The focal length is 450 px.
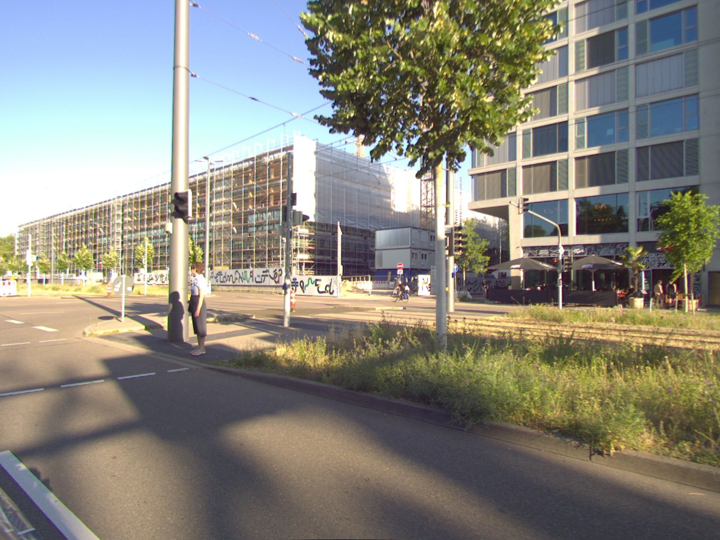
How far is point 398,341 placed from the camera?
30.7 ft

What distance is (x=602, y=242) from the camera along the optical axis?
1395 inches

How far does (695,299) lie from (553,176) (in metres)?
14.6

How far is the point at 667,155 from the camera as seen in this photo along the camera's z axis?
109ft

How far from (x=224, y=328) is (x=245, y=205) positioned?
69961mm

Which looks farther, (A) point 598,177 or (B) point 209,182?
(B) point 209,182

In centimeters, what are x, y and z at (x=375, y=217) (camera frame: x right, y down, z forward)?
(250, -881, 7736)

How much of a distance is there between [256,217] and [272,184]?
19.2ft

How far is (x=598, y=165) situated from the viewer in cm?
3593

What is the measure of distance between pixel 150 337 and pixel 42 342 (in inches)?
89.8

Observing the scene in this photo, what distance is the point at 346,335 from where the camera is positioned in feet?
31.3

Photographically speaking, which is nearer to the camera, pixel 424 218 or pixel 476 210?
pixel 476 210

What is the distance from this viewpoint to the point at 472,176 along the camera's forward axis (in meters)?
42.6

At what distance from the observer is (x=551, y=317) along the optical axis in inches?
578

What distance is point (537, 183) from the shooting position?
127 ft

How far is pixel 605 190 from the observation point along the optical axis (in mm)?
35351

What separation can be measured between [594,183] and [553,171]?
134 inches

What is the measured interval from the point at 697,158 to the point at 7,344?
39.3 m

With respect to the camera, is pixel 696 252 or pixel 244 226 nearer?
pixel 696 252

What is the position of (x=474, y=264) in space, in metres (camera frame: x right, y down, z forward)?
(9.75, -0.46, 38.53)

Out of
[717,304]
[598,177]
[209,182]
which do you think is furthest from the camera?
[209,182]

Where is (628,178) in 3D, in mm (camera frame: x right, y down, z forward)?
(20172, -6685, 34450)

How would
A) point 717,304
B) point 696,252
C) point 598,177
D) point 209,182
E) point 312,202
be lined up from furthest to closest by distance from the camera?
point 209,182 → point 312,202 → point 598,177 → point 717,304 → point 696,252
